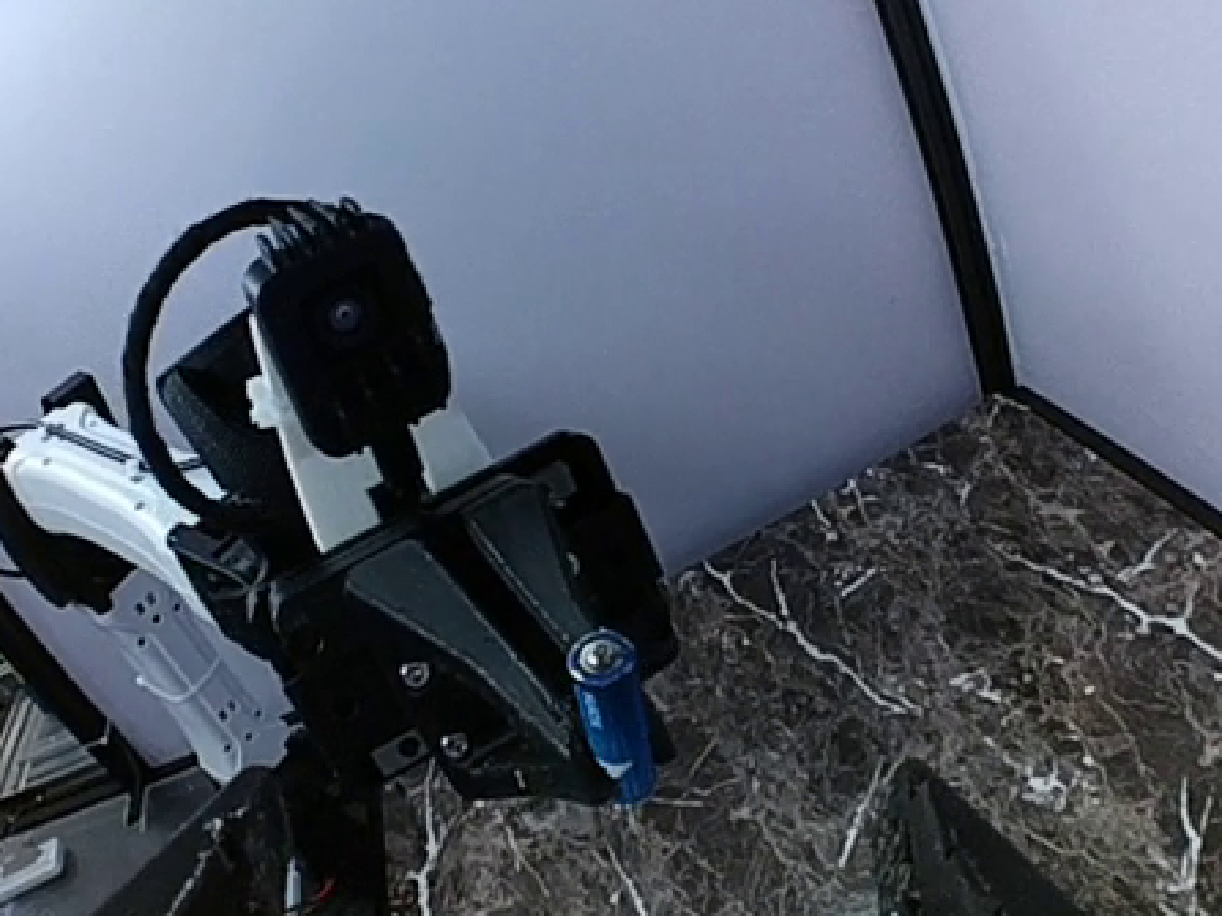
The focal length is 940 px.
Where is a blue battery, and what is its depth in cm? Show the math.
Pixel: (600, 660)
Opposite edges: (583, 726), (647, 709)
Span in pixels = sqrt((647 - 583)^2 + (726 - 709)^2) = 66 px
True span: about 1.1 cm
Distance = focal length * true span / span in pixels = 940 * 1.1 / 66 = 15.7 cm
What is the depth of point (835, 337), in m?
0.89
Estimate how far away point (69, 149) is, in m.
0.67
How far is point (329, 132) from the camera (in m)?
0.72
